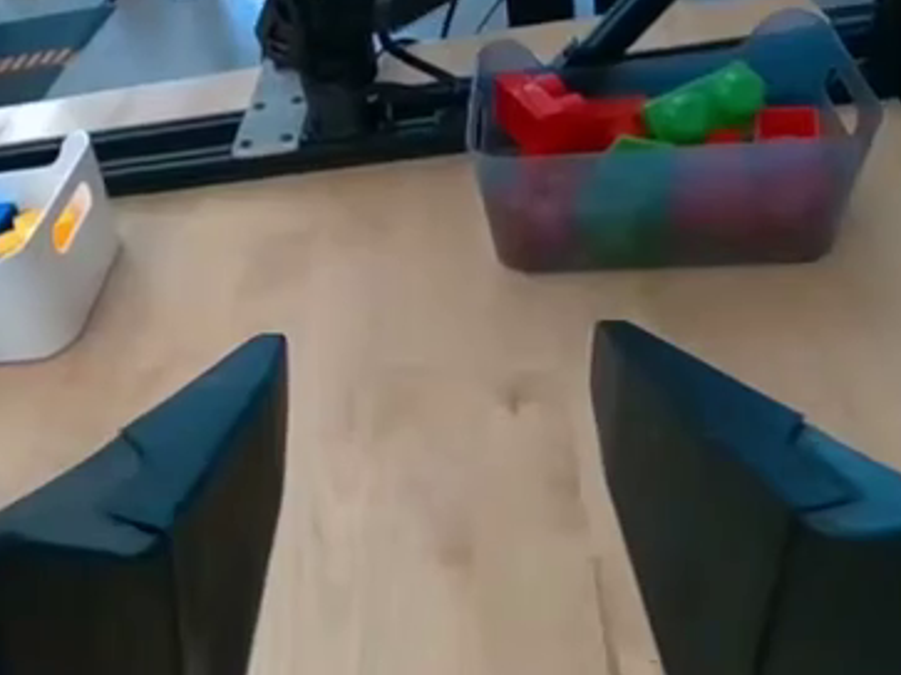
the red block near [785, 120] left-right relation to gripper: Right.
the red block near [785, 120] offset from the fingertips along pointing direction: 0.341 m.
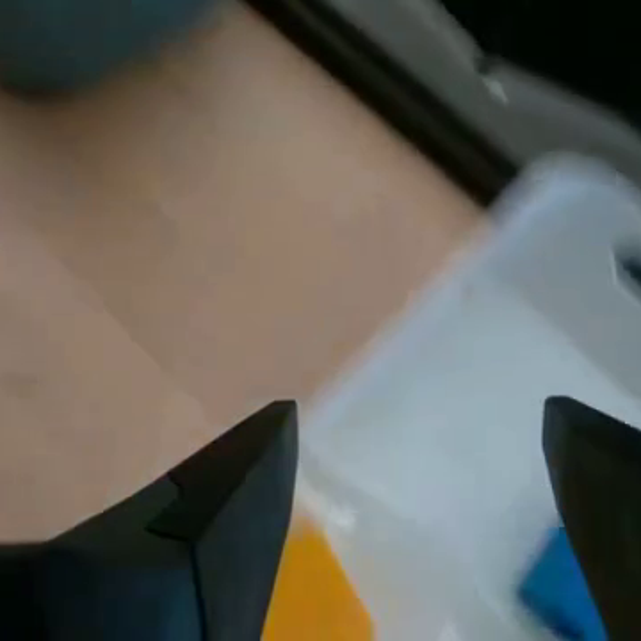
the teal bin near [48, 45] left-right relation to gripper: Left.
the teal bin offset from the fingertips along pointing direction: 0.152 m.
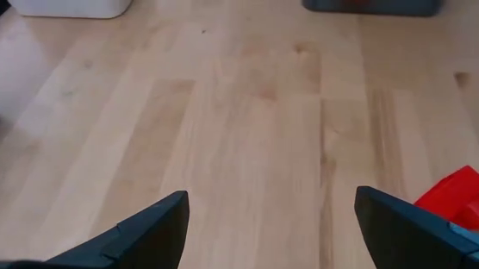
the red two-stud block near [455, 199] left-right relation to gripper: Right.
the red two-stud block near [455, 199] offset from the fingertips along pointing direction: 0.071 m.
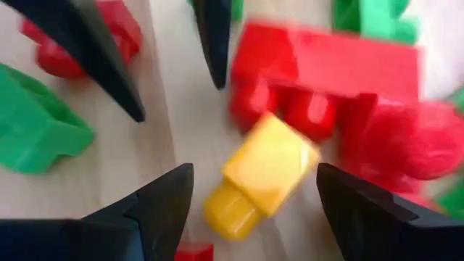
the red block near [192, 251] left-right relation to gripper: Left.
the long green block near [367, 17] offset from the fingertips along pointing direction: 0.049 m.
